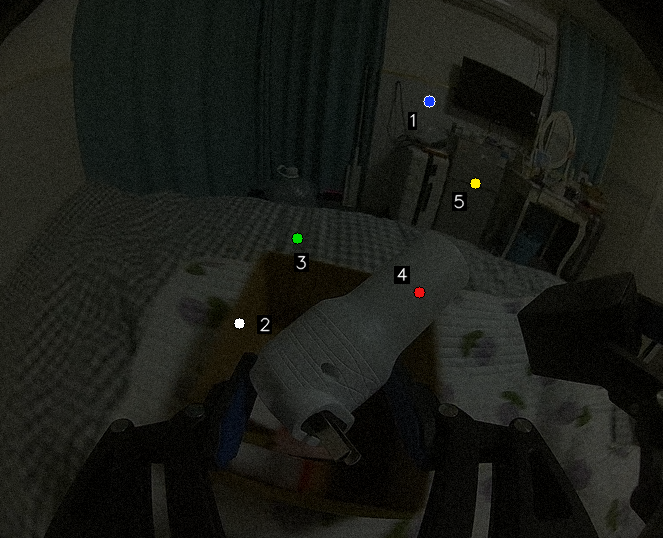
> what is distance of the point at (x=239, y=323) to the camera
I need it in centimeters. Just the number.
23.7
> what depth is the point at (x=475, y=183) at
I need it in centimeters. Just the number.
158.1
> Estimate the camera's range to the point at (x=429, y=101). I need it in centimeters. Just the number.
161.7
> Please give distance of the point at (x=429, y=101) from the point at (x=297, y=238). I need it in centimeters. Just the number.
183.8
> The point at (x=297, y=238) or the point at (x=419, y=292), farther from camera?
point at (x=297, y=238)
